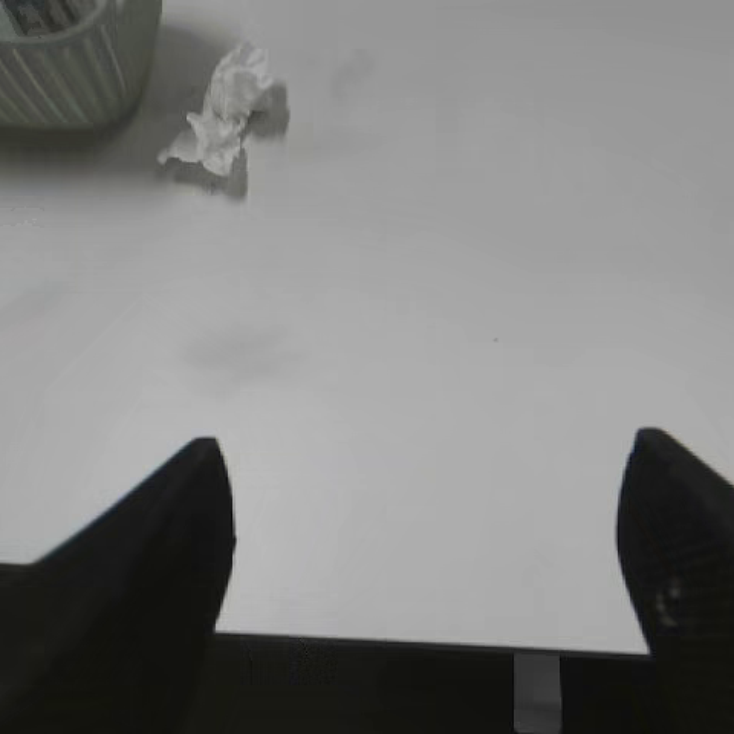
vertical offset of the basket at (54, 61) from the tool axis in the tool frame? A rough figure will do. 4 cm up
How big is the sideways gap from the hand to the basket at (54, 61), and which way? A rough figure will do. 19 cm left
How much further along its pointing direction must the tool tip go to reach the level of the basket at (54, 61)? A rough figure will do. about 32 cm
